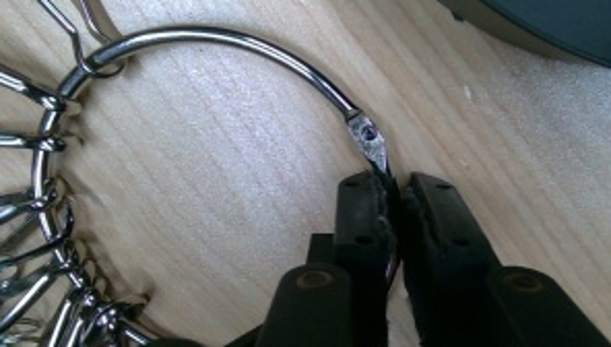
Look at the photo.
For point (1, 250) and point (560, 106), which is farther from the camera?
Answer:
Point (1, 250)
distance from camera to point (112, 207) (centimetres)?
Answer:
12 centimetres
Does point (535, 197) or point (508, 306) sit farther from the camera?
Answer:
Point (535, 197)
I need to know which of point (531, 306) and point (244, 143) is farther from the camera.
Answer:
Point (244, 143)
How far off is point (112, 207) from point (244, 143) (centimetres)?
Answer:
4 centimetres
